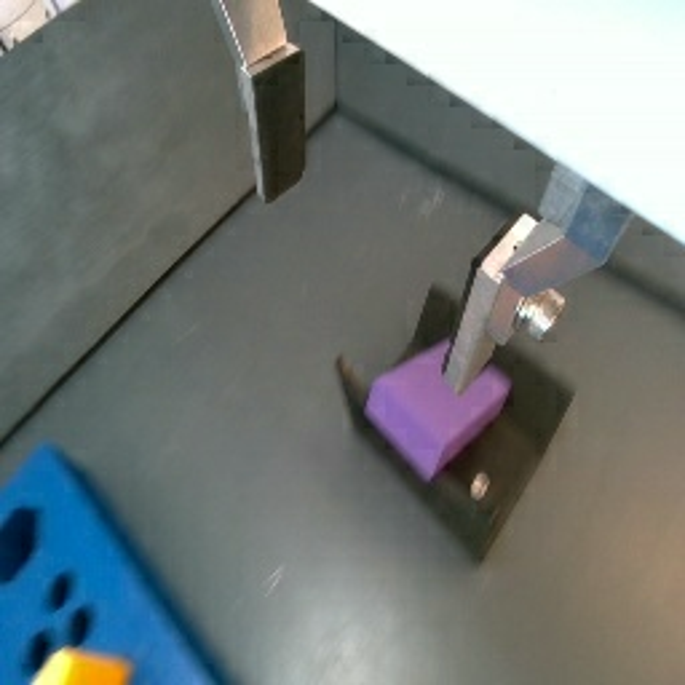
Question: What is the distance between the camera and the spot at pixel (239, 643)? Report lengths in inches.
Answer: Its depth is about 11.3 inches.

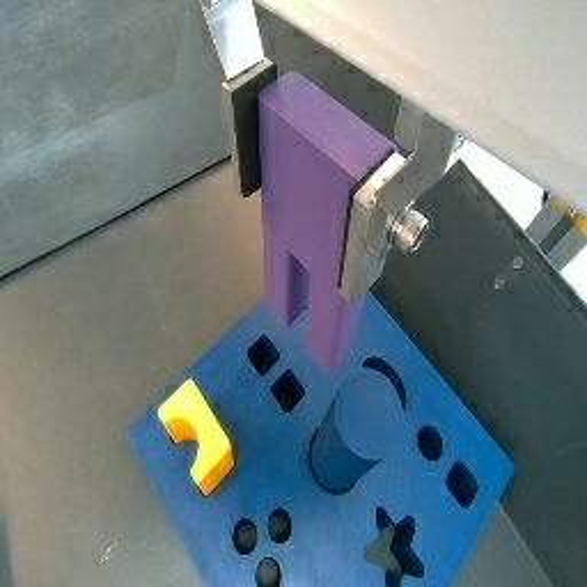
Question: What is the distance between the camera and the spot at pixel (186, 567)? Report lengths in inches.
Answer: Its depth is about 11.7 inches.

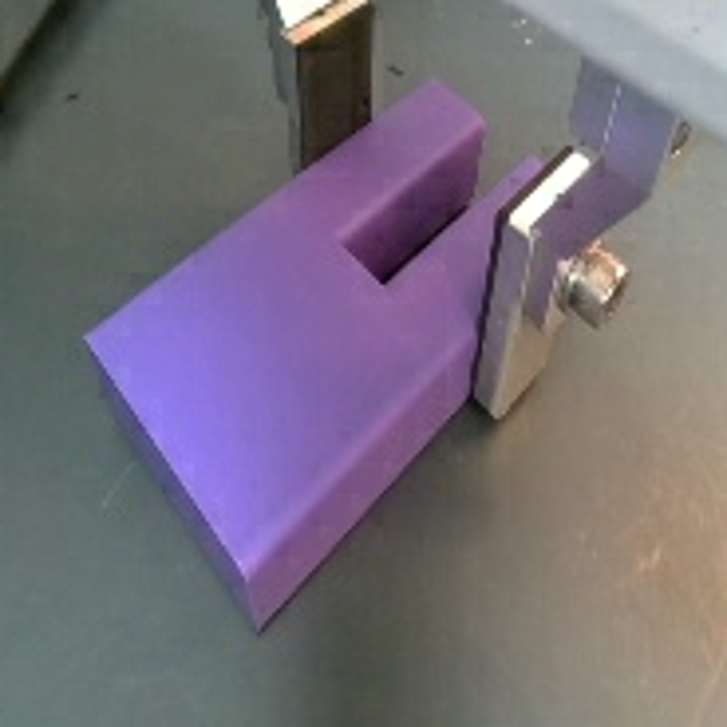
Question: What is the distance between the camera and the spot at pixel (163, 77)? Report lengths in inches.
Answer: Its depth is about 7.7 inches.

